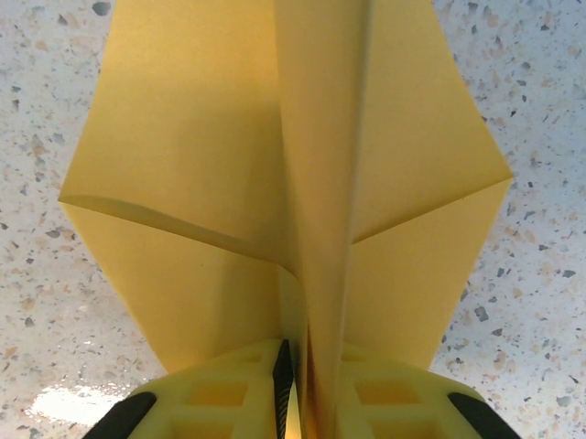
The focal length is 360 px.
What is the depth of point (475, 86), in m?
0.092
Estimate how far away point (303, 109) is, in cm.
8.4
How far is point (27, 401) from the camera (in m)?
0.087
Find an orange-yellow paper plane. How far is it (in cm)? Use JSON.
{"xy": [229, 155], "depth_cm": 8.5}
